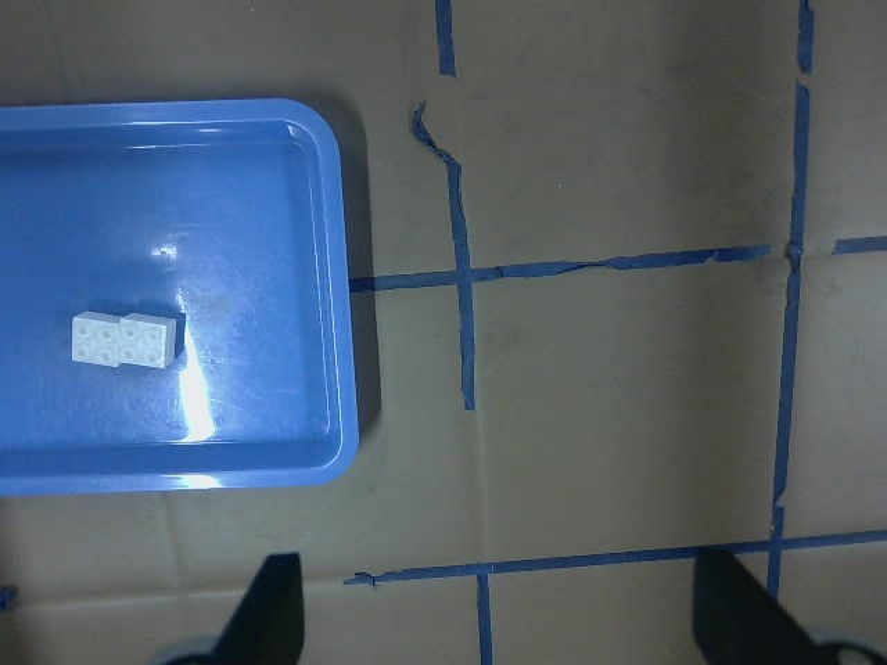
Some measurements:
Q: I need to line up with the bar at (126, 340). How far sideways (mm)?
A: 234 mm to the left
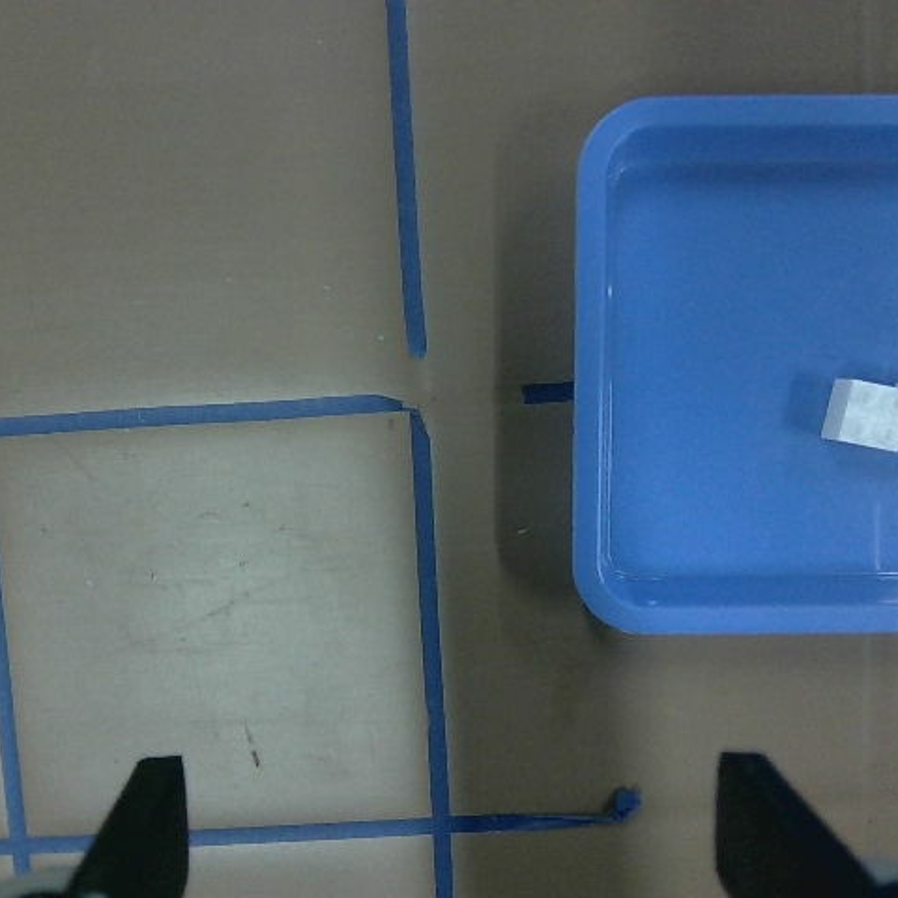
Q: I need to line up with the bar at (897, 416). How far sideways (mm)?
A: 246 mm to the right
